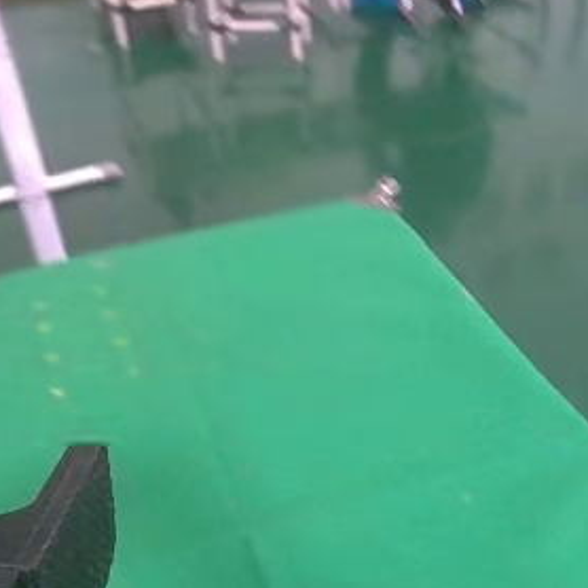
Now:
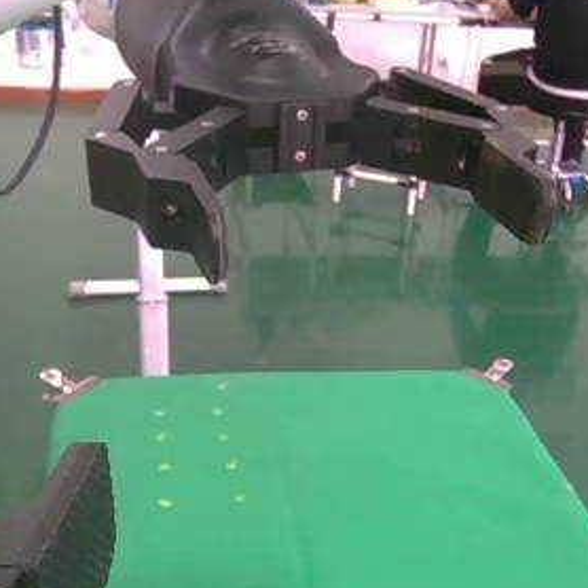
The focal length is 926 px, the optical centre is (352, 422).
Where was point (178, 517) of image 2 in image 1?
[71, 403]
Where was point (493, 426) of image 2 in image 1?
[386, 250]
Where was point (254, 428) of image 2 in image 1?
[140, 299]
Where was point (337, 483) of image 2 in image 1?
[230, 336]
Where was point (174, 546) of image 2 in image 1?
[71, 431]
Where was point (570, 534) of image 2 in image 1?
[471, 339]
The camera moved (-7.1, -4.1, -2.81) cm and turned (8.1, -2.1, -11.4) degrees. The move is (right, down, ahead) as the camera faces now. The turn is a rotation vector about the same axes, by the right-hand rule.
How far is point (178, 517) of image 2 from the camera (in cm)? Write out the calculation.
Same point in image 1: (71, 403)
Lens distortion: small
Without the rotation = (71, 403) rotated by (-8.1, 2.1, 11.4) degrees = (103, 481)
Parallax in x = 103 - 178 = -75 px
Pixels from centre = 103 - 352 = -249 px
Depth = (focal length * move right - pixels from centre * move ahead) / parallax = (926 * (-7.1) - (-249) * (-2.81)) / (-75) = (-6574.6 - 699.69) / (-75) = -7274.29 / (-75) = 97.0 cm
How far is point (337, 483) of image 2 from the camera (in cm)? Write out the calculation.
Same point in image 1: (230, 336)
Lens distortion: small
Without the rotation = (230, 336) rotated by (-8.1, 2.1, 11.4) degrees = (271, 448)
Parallax in x = 271 - 337 = -66 px
Pixels from centre = 271 - 352 = -81 px
Depth = (focal length * move right - pixels from centre * move ahead) / parallax = (926 * (-7.1) - (-81) * (-2.81)) / (-66) = (-6574.6 - 227.61) / (-66) = -6802.21 / (-66) = 103.1 cm
